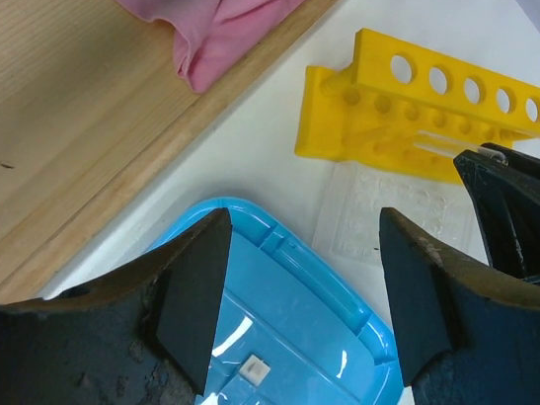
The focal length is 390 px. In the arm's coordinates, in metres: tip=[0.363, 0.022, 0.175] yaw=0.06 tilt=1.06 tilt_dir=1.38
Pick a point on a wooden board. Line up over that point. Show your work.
Wooden board: pixel (91, 109)
Where the gripper would land: (223, 217)
Error right in the image ≈ -0.093 m
Error up in the image ≈ 0.075 m
Image right, in the arm's axes = (cos(yaw), sin(yaw)) = (cos(0.06), sin(0.06)) = (0.998, 0.060)
Image up, in the arm's axes = (-sin(yaw), cos(yaw)) = (-0.060, 0.998)
Move = error right × image right + error up × image up = -0.093 × (0.998, 0.060) + 0.075 × (-0.060, 0.998) = (-0.097, 0.069) m
New position = tip + move = (0.363, 0.022) + (-0.097, 0.069) = (0.266, 0.091) m
Distance to move = √((-0.097)² + 0.069²) = 0.119 m
Lined up before the move (within 0.02 m)? 0.119 ≥ 0.02, so no
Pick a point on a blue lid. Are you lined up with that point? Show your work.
Blue lid: pixel (295, 326)
Where the gripper would land: (223, 217)
Error right in the image ≈ 0.057 m
Error up in the image ≈ -0.086 m
Image right, in the arm's axes = (cos(yaw), sin(yaw)) = (cos(0.06), sin(0.06)) = (0.998, 0.060)
Image up, in the arm's axes = (-sin(yaw), cos(yaw)) = (-0.060, 0.998)
Move = error right × image right + error up × image up = 0.057 × (0.998, 0.060) + (-0.086) × (-0.060, 0.998) = (0.062, -0.082) m
New position = tip + move = (0.363, 0.022) + (0.062, -0.082) = (0.425, -0.060) m
Distance to move = √(0.062² + (-0.082)²) = 0.103 m
Lined up (within 0.02 m)? 0.103 ≥ 0.02, so no
